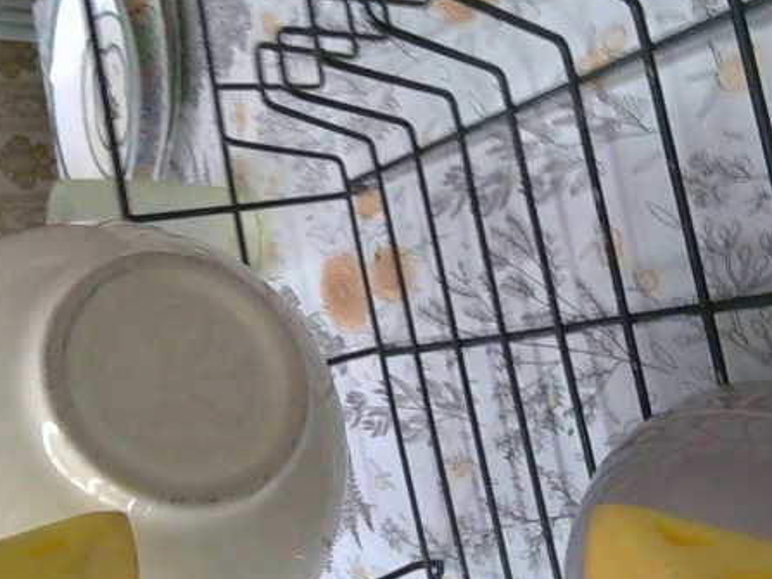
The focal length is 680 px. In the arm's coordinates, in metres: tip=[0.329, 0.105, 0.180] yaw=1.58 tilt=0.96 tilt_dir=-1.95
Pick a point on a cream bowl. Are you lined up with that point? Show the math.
Cream bowl: pixel (140, 422)
Spot straight below the gripper: (749, 382)
Gap right in the image ≈ -0.032 m
Gap up in the image ≈ 0.012 m (measured in the arm's xy plane; from this camera angle, the point appears below the landing spot)
Image right, in the arm's axes = (cos(yaw), sin(yaw)) = (cos(1.58), sin(1.58)) = (-0.009, 1.000)
Image up, in the arm's axes = (-sin(yaw), cos(yaw)) = (-1.000, -0.009)
Move = gap right × image right + gap up × image up = -0.032 × (-0.009, 1.000) + 0.012 × (-1.000, -0.009) = (-0.012, -0.032) m
New position = tip + move = (0.329, 0.105) + (-0.012, -0.032) = (0.317, 0.073) m
Length of the move = √((-0.012)² + (-0.032)²) = 0.034 m
Lined up (within 0.02 m)? 0.034 ≥ 0.02, so no
